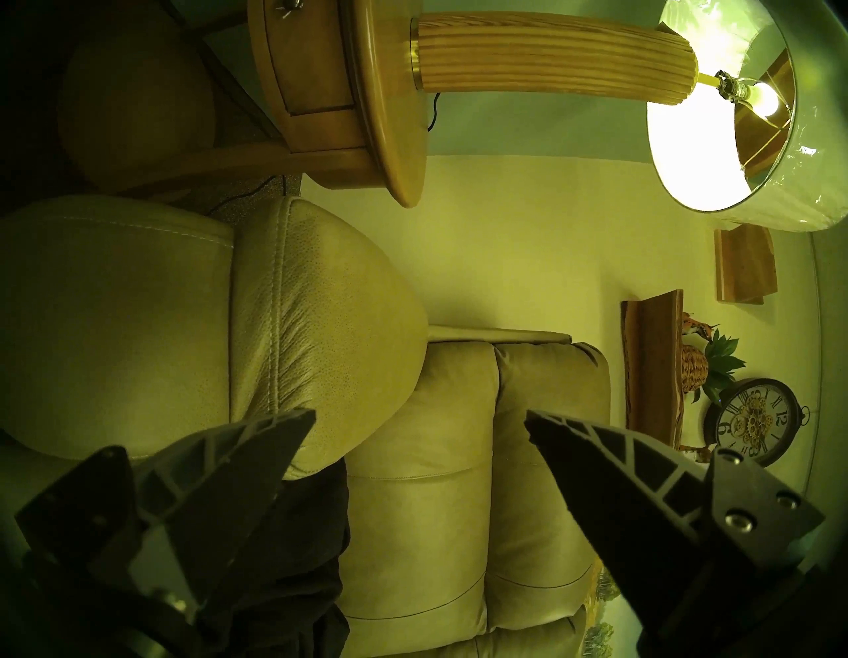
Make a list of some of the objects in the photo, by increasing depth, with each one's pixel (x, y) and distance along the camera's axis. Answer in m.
beige leather sofa: [141, 327]; 0.143 m
black cloth: [277, 599]; 0.204 m
green potted plant: [711, 370]; 0.975 m
wooden wall shelf: [652, 328]; 1.040 m

